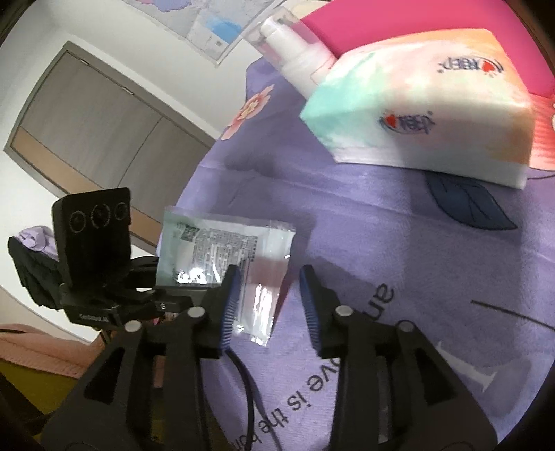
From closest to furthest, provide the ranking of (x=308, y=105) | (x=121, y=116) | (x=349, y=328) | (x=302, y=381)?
(x=349, y=328) → (x=302, y=381) → (x=308, y=105) → (x=121, y=116)

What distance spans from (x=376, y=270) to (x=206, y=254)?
4.19 inches

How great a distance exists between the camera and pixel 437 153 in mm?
74

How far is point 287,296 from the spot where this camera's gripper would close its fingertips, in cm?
1.6

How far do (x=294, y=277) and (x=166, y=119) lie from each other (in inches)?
54.87

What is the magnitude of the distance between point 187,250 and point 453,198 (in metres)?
0.166

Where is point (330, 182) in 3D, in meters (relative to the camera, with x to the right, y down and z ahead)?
(0.043, -0.026, 0.147)

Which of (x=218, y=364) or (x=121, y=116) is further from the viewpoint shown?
(x=121, y=116)

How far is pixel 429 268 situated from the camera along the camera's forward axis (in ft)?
0.251

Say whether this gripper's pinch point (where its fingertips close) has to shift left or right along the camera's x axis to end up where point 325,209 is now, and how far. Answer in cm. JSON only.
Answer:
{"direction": "right", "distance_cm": 3.7}

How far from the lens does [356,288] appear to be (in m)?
0.101

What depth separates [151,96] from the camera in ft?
3.413

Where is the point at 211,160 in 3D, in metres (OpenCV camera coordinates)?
(-0.121, -0.120, 0.419)

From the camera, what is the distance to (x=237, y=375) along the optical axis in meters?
0.119

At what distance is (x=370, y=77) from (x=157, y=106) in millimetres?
1419

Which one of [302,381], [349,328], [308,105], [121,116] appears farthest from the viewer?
[121,116]

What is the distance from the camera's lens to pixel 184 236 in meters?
0.146

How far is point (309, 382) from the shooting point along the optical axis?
0.289 ft

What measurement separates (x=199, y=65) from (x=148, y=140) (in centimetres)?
69.6

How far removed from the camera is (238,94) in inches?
29.51

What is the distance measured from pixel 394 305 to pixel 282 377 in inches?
2.96

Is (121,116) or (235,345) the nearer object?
(235,345)

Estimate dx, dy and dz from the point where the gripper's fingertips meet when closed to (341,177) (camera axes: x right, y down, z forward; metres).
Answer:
(0.048, -0.065, 0.009)

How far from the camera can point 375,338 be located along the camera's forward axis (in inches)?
2.45

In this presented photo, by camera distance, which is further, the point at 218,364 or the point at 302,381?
the point at 218,364

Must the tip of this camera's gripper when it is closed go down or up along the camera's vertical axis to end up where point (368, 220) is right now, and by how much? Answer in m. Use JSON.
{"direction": "up", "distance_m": 0.036}

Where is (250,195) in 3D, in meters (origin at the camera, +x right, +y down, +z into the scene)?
(-0.022, -0.025, 0.231)
